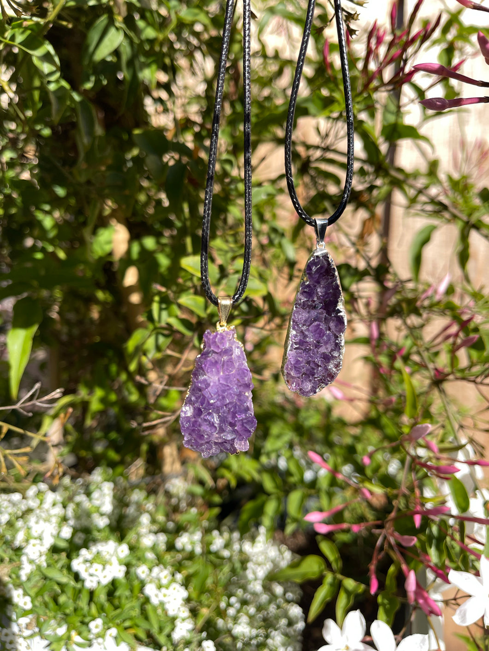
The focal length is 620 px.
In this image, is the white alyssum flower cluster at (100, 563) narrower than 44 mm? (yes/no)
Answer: yes
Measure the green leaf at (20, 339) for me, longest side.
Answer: 37 mm.
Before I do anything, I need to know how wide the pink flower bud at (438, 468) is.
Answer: That'd be about 3 mm.
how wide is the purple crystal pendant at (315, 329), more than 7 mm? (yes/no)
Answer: yes
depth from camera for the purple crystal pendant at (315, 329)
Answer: Approximately 191 mm.
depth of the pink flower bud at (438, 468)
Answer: About 205 mm from the camera.
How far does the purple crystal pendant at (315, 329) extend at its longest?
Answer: It measures roughly 47 mm.
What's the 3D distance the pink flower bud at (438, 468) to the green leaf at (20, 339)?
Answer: About 155 mm.
